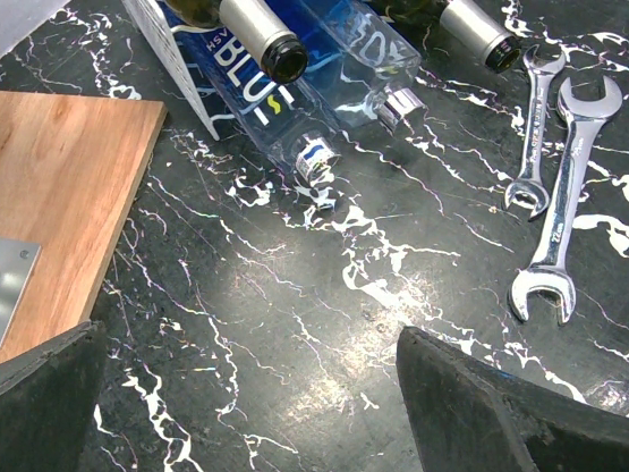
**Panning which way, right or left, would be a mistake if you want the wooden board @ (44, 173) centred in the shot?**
right

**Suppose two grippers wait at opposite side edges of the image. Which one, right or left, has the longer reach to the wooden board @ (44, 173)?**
right

